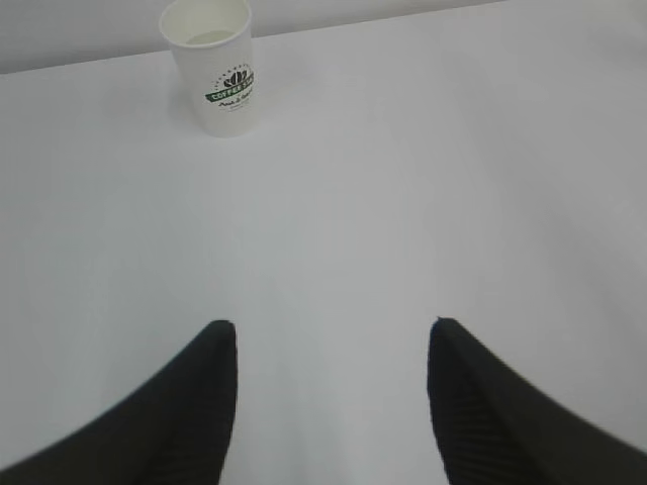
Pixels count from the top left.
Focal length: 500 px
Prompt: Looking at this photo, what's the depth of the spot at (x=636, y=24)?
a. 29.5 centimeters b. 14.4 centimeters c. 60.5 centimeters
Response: c.

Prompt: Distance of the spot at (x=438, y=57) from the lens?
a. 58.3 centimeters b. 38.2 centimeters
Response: a.

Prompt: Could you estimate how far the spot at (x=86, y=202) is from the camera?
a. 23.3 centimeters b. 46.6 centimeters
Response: b.

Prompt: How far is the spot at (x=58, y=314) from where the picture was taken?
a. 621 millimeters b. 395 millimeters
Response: b.

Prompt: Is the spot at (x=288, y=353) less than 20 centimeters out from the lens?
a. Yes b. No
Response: b.

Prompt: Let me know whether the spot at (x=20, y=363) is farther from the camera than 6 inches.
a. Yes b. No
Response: a.

